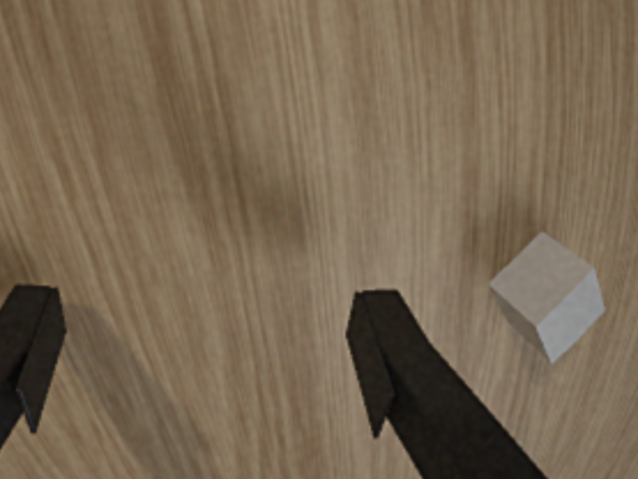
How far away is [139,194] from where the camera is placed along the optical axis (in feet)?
0.350

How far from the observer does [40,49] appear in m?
0.086

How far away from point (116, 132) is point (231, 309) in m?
0.052

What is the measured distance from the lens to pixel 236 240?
120 millimetres

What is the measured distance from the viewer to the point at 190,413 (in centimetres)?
14.1

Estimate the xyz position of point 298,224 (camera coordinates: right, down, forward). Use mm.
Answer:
(-5, -3, 124)

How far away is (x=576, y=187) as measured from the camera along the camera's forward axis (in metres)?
0.158

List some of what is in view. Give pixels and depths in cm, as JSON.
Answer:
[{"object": "cube", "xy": [549, 295], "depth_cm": 14.4}]

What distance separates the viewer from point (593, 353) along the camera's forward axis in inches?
8.36

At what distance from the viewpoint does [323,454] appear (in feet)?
0.563

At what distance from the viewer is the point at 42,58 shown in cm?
8.7

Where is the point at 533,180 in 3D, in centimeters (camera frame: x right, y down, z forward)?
(6.3, -1.5, 14.8)
